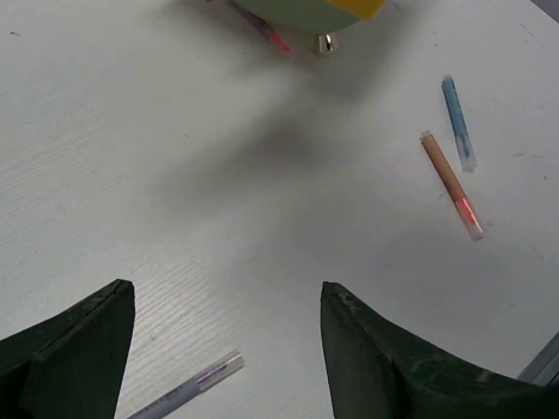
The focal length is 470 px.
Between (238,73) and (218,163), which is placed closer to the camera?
(218,163)

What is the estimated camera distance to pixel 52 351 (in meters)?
0.08

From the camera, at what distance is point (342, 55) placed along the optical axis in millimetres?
531

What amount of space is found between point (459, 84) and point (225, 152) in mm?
290

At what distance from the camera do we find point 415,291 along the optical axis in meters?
0.41

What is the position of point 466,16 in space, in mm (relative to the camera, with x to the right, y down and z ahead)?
(231, -240, 615)

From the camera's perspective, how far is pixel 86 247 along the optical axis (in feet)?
1.18

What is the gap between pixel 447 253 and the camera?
1.440ft

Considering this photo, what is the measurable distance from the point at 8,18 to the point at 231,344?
0.38 metres

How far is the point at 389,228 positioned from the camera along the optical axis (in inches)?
17.22

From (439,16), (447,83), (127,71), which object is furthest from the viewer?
(439,16)

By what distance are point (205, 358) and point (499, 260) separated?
0.942ft

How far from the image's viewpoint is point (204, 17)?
1.674ft

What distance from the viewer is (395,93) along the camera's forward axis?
0.52m

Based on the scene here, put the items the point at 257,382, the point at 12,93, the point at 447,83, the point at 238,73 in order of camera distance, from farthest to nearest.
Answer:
the point at 447,83 → the point at 238,73 → the point at 12,93 → the point at 257,382

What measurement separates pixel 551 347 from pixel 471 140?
0.714ft

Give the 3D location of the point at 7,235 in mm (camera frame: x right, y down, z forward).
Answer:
(-213, 20, 350)

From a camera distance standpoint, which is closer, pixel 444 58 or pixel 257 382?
pixel 257 382

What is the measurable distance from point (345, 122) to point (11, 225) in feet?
1.06

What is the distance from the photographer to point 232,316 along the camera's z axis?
0.36 metres

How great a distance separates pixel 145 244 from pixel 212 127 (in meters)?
0.14

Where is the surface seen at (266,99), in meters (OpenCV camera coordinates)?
(-0.014, -0.109, 0.475)

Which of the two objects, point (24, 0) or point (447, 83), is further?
point (447, 83)
